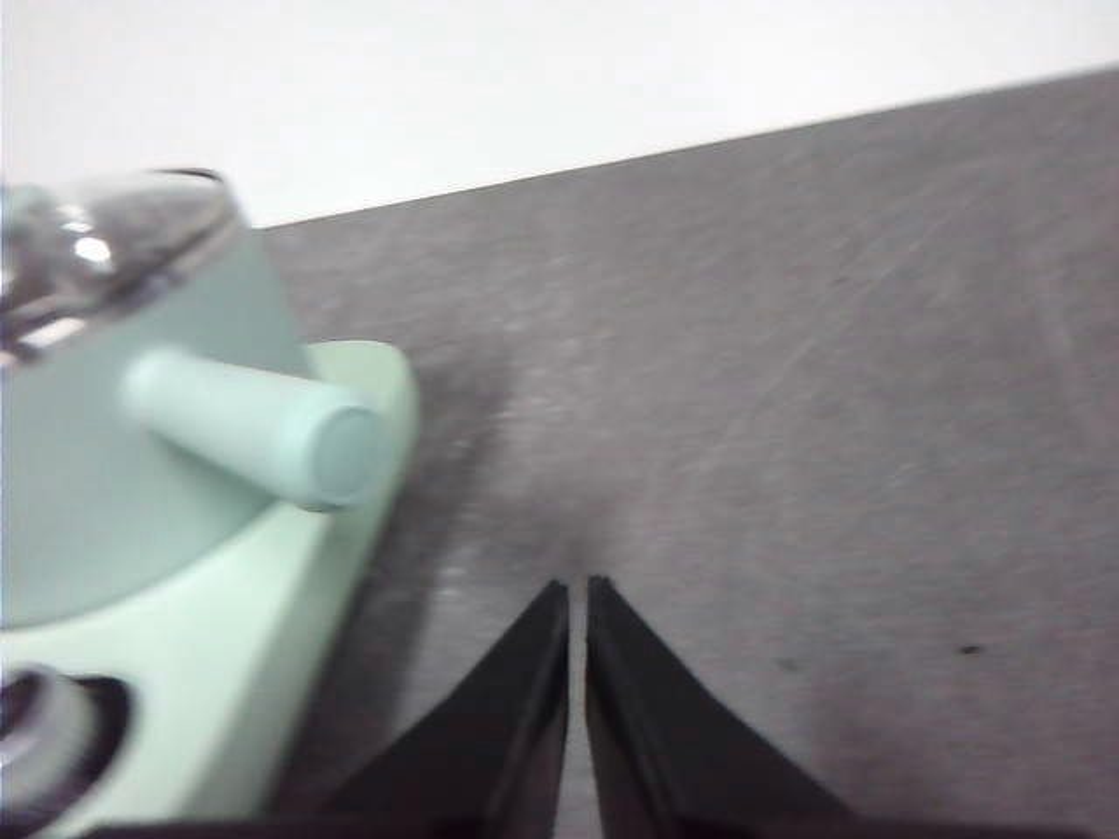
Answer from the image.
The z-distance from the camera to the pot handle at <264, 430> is 19 centimeters.
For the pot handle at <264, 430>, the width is 3 centimeters.
